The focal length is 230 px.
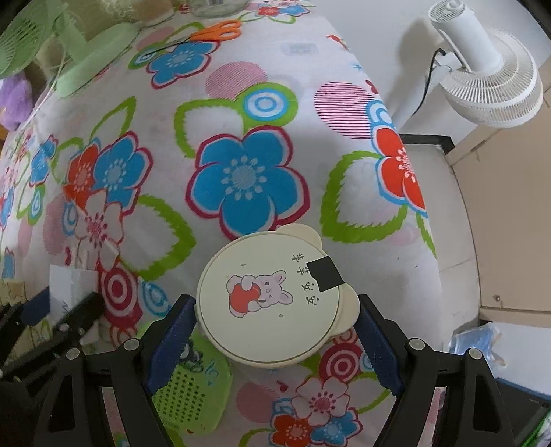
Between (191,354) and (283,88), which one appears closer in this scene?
(191,354)

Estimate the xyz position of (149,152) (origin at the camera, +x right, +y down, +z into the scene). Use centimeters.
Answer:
(-9.9, -5.8, 15.4)

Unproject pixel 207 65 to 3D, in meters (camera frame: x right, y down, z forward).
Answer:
(-0.065, -0.156, 0.174)

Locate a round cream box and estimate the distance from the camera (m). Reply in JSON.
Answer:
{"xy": [271, 301], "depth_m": 0.097}

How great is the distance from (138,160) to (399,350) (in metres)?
0.203

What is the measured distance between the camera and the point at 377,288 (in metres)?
0.129

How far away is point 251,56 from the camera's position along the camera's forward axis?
176 mm

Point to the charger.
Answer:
(69, 284)

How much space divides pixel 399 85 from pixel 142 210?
54.8 cm

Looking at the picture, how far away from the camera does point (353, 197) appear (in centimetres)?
14.2

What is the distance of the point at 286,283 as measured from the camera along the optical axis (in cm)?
10.2

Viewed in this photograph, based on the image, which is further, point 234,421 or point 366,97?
point 366,97

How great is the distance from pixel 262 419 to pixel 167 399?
6.7cm

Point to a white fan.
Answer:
[488,74]

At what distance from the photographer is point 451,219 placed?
0.878 meters

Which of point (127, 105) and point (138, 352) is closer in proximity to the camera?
point (138, 352)

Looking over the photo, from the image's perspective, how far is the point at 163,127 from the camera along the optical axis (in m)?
0.159

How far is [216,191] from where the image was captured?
0.474 feet

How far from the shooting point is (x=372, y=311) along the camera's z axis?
0.090 meters

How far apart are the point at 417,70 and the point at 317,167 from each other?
1.448 feet
